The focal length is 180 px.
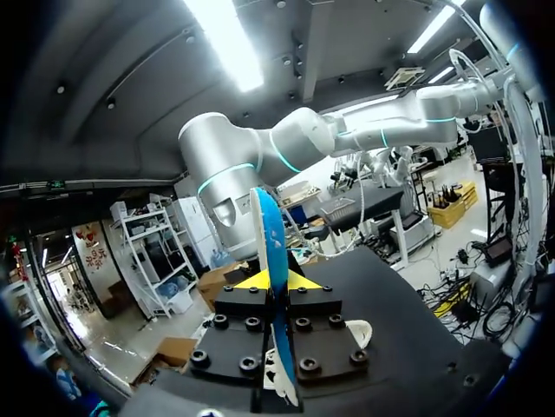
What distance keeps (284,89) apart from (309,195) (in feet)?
9.059

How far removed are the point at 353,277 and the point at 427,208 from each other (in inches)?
78.91

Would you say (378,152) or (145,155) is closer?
(378,152)

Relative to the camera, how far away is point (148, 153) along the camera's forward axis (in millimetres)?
3485

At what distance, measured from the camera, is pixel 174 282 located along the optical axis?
2740 mm

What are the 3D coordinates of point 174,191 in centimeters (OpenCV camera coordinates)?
(-302.2, -35.5, 468.8)

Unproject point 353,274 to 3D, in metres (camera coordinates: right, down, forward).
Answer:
(0.264, 0.253, 0.581)

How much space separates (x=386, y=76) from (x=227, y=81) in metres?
4.429

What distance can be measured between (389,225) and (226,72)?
3.417 m

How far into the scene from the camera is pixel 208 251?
401.9 centimetres

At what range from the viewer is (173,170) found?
4369 mm

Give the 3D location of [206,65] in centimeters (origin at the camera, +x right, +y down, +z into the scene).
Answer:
(-114.1, -217.7, 211.3)

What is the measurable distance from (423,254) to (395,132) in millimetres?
1637

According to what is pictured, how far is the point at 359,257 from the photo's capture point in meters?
0.676

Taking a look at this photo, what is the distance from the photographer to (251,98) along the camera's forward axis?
374.7 centimetres

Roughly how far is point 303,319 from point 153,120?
402.1cm

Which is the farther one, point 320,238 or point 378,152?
point 320,238

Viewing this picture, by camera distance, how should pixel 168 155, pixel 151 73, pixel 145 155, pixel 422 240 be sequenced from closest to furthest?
pixel 422 240 → pixel 151 73 → pixel 145 155 → pixel 168 155

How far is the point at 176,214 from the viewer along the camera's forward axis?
369.3 centimetres

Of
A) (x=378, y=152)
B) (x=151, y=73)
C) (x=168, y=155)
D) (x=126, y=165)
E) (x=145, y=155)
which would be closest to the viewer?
(x=378, y=152)

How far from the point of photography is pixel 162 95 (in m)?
2.262

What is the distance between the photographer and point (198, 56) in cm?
182.1

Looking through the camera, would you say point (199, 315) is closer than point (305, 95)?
Yes
